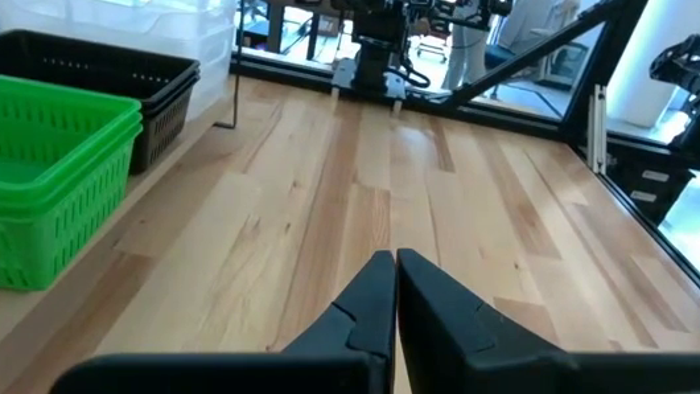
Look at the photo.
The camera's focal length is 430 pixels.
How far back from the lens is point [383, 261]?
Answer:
3.8 inches.
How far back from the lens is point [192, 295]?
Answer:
11.7 inches.
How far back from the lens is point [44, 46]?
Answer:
14.6 inches.
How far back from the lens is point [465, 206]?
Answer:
19.1 inches.
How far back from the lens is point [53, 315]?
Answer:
10.3 inches.
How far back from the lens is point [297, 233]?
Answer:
15.1 inches.
